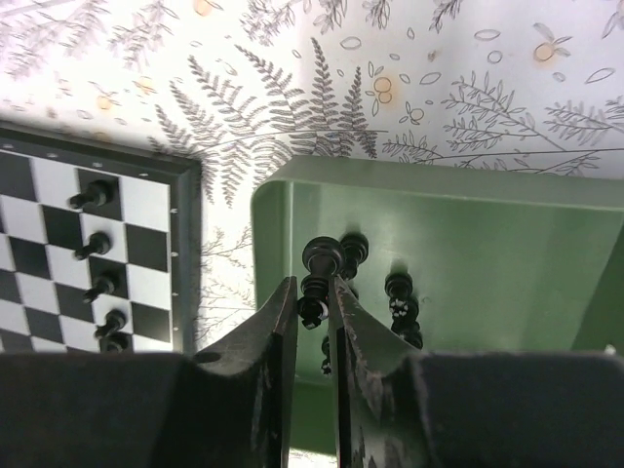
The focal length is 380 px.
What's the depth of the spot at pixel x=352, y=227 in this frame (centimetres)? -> 23.9 centimetres or so.
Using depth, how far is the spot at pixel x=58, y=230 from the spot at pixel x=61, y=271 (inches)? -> Around 1.4 inches, point to point.
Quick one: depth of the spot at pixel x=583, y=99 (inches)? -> Maybe 7.4 inches.
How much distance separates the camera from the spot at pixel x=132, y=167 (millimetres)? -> Its depth is about 233 millimetres.
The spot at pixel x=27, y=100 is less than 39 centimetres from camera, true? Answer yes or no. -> Yes
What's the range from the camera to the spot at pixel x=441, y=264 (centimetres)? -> I'd say 23.8 centimetres.
